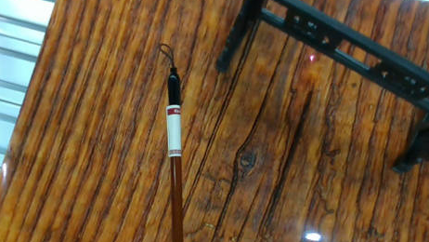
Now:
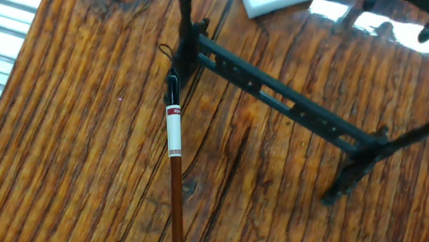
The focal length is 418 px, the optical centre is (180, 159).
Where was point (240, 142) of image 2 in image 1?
[301, 109]
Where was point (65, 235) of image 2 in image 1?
[118, 218]
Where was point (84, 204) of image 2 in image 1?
[135, 184]
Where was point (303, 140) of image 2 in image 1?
[371, 102]
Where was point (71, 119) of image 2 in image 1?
[115, 92]
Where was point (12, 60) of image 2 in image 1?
[42, 28]
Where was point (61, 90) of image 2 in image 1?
[101, 60]
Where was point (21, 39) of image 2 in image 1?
[51, 3]
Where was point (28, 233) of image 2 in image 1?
[78, 217]
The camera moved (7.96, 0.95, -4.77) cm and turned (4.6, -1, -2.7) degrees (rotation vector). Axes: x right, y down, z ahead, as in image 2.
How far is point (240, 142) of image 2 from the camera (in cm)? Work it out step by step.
In image 1: (301, 109)
Lens distortion: small
Without the rotation = (301, 109) rotated by (-4.6, 1, 2.7) degrees = (310, 149)
Shift in x = 310 - 240 = 70 px
Pixels from centre = 310 - 180 = 130 px
Depth = (focal length × move right - pixels from centre × move ahead) / shift = (418 × 7.96 - 130 × (-4.77)) / 70 = (3327.28 - (-620.1)) / 70 = 3947.38 / 70 = 56.4 cm
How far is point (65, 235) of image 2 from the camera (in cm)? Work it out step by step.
In image 1: (118, 218)
Lens distortion: small
Without the rotation = (118, 218) rotated by (-4.6, 1, 2.7) degrees = (121, 250)
Shift in x = 121 - 65 = 56 px
Pixels from centre = 121 - 180 = -59 px
Depth = (focal length × move right - pixels from centre × move ahead) / shift = (418 × 7.96 - (-59) × (-4.77)) / 56 = (3327.28 - 281.43) / 56 = 3045.85 / 56 = 54.4 cm
